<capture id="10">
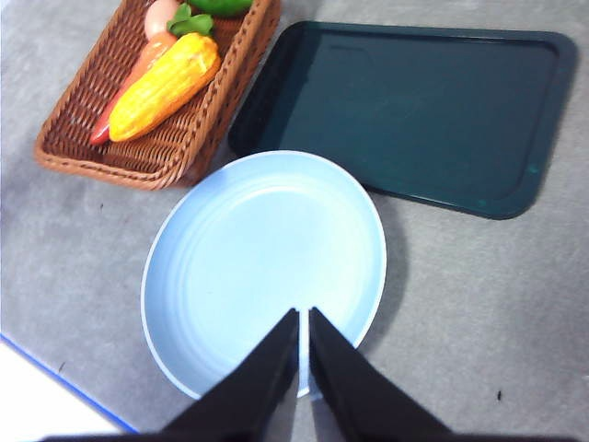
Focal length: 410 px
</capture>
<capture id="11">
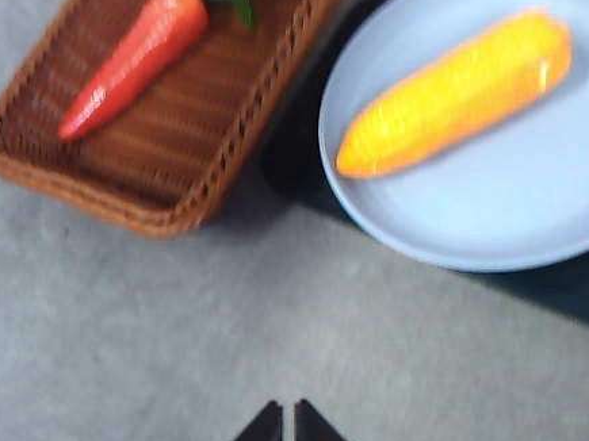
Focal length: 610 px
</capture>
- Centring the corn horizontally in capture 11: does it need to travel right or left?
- left
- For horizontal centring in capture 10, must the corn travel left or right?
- right
